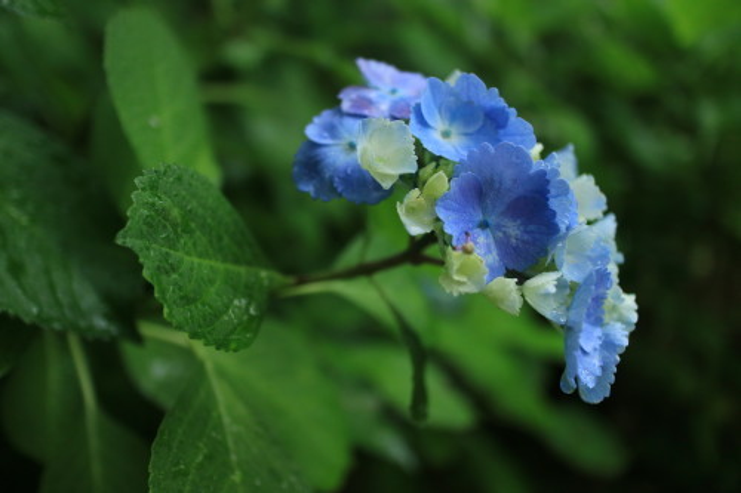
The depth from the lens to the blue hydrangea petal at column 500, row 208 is 316 millimeters.
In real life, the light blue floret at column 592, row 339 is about 37 millimeters long.
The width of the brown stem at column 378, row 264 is 4 millimeters.
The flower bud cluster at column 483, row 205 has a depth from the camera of 317 millimeters.
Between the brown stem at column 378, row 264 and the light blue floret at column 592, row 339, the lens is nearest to the light blue floret.
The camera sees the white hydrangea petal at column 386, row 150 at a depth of 323 millimeters.
